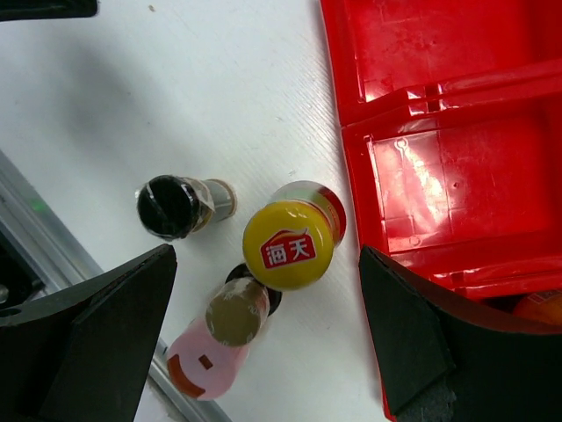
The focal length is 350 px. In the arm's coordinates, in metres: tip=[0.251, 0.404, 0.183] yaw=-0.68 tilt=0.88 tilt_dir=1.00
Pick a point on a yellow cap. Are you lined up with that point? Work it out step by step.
Yellow cap: at (288, 244)
Where the gripper would land if lowered straight down: (266, 254)
Offset right in the picture ≈ 0.013 m
Offset up in the picture ≈ 0.006 m
Picture right, in the arm's axes = (cos(yaw), sin(yaw)) = (cos(-0.68), sin(-0.68)) = (0.778, -0.629)
Picture up, in the arm's axes = (-sin(yaw), cos(yaw)) = (0.629, 0.778)
Move = offset right · picture right + offset up · picture up = 0.013 · (0.778, -0.629) + 0.006 · (0.629, 0.778) = (0.014, -0.004) m
New position = tip + move = (0.251, 0.404) + (0.014, -0.004) = (0.265, 0.400) m
Length of the move = √(0.014² + (-0.004)²) = 0.015 m
Lined up (within 0.02 m)? 0.015 < 0.02, so yes
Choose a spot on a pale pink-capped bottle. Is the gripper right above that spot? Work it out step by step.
Pale pink-capped bottle: at (202, 365)
Where the gripper would land if lowered straight down: (266, 254)
Offset right in the picture ≈ -0.052 m
Offset up in the picture ≈ -0.081 m
Picture right, in the arm's axes = (cos(yaw), sin(yaw)) = (cos(-0.68), sin(-0.68)) = (0.778, -0.629)
Picture up, in the arm's axes = (-sin(yaw), cos(yaw)) = (0.629, 0.778)
Move = offset right · picture right + offset up · picture up = -0.052 · (0.778, -0.629) + (-0.081) · (0.629, 0.778) = (-0.091, -0.030) m
New position = tip + move = (0.251, 0.404) + (-0.091, -0.030) = (0.160, 0.374) m
Length of the move = √((-0.091)² + (-0.030)²) = 0.096 m
Lined up (within 0.02 m)? 0.096 ≥ 0.02, so no
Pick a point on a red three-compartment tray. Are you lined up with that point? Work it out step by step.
Red three-compartment tray: at (456, 131)
Where the gripper would land if lowered straight down: (266, 254)
Offset right in the picture ≈ 0.132 m
Offset up in the picture ≈ 0.086 m
Picture right, in the arm's axes = (cos(yaw), sin(yaw)) = (cos(-0.68), sin(-0.68)) = (0.778, -0.629)
Picture up, in the arm's axes = (-sin(yaw), cos(yaw)) = (0.629, 0.778)
Move = offset right · picture right + offset up · picture up = 0.132 · (0.778, -0.629) + 0.086 · (0.629, 0.778) = (0.157, -0.016) m
New position = tip + move = (0.251, 0.404) + (0.157, -0.016) = (0.408, 0.388) m
Length of the move = √(0.157² + (-0.016)²) = 0.158 m
Lined up (within 0.02 m)? 0.158 ≥ 0.02, so no
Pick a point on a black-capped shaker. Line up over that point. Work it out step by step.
Black-capped shaker: at (172, 206)
Where the gripper would land if lowered straight down: (266, 254)
Offset right in the picture ≈ -0.070 m
Offset up in the picture ≈ 0.021 m
Picture right, in the arm's axes = (cos(yaw), sin(yaw)) = (cos(-0.68), sin(-0.68)) = (0.778, -0.629)
Picture up, in the arm's axes = (-sin(yaw), cos(yaw)) = (0.629, 0.778)
Move = offset right · picture right + offset up · picture up = -0.070 · (0.778, -0.629) + 0.021 · (0.629, 0.778) = (-0.041, 0.060) m
New position = tip + move = (0.251, 0.404) + (-0.041, 0.060) = (0.210, 0.464) m
Length of the move = √((-0.041)² + 0.060²) = 0.073 m
Lined up before moving (within 0.02 m)? 0.073 ≥ 0.02, so no
